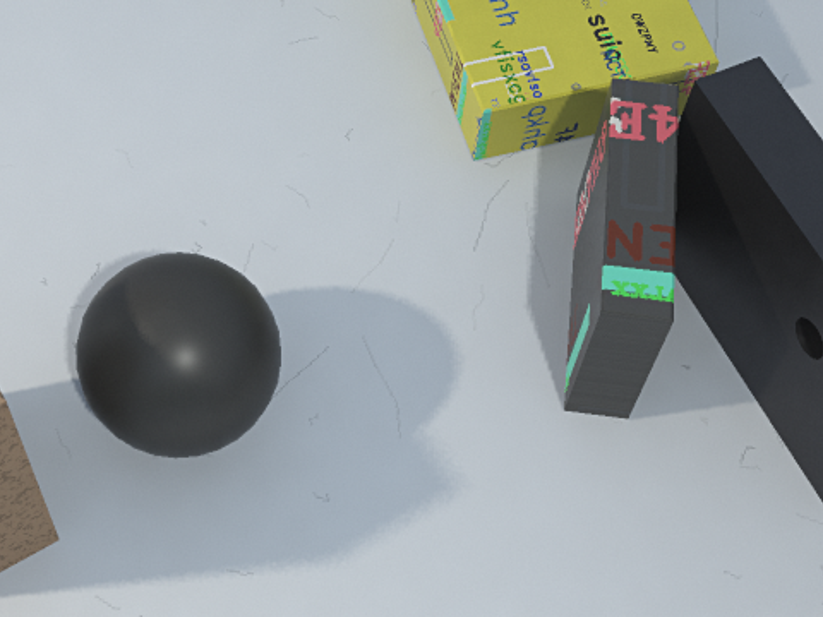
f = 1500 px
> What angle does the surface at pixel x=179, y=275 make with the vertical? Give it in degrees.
68
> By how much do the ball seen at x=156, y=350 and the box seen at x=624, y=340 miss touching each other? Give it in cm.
8
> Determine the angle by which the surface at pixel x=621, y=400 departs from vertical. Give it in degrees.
0
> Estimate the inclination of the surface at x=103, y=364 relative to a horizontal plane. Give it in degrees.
51
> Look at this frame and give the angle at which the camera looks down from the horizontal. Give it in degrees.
61
